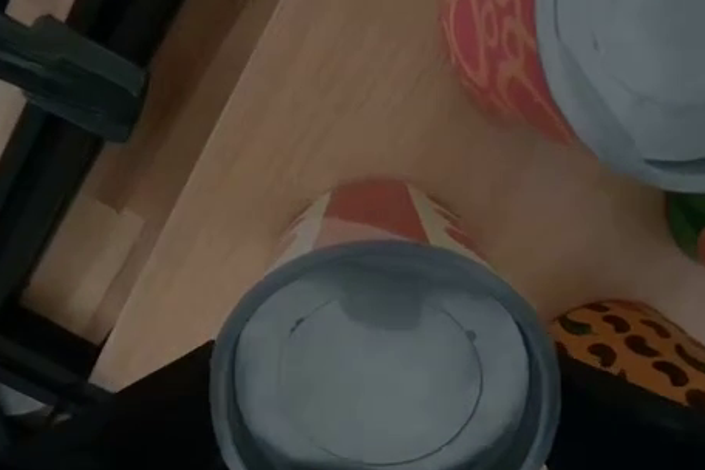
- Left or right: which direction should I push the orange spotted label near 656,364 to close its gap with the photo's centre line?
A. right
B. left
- B. left
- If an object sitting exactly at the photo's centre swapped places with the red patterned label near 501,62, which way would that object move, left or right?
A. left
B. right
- B. right
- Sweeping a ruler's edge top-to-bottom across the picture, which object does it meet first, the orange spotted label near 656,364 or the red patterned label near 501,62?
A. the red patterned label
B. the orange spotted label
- A. the red patterned label
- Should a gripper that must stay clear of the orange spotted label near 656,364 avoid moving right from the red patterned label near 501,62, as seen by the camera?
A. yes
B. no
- A. yes
